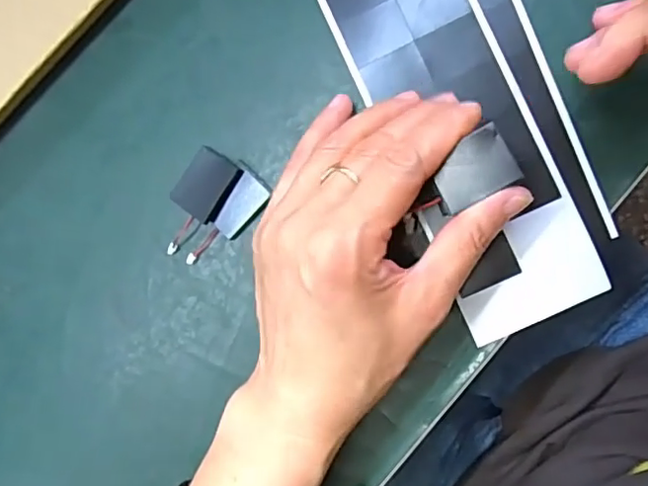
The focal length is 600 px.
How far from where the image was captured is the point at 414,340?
0.233m

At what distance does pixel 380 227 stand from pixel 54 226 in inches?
7.25

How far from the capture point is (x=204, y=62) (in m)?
0.296

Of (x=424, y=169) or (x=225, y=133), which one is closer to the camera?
(x=424, y=169)

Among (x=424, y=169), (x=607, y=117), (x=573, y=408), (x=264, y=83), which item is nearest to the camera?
(x=424, y=169)

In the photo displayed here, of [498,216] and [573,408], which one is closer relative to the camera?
[498,216]

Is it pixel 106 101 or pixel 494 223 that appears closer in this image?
pixel 494 223

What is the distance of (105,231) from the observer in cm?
30.8

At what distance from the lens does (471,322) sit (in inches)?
10.67

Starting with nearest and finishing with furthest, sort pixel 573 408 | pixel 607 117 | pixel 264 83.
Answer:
pixel 607 117, pixel 264 83, pixel 573 408

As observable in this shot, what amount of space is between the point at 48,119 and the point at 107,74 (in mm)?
38

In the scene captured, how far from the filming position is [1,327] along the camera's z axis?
319 mm

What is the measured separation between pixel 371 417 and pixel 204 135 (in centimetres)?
15.8

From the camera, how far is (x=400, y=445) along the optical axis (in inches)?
11.09

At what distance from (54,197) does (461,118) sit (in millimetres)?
208

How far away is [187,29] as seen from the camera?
11.75 inches

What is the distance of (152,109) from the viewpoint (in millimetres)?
303

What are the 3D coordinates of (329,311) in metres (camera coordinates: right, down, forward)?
(0.002, 0.025, 0.218)

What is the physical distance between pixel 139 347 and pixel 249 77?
144 millimetres

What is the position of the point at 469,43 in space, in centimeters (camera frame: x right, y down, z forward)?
(6.8, -9.2, 27.0)

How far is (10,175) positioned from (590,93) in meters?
0.287

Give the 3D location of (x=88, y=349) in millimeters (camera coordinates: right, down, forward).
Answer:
(-118, 53, 310)

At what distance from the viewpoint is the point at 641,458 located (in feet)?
1.087
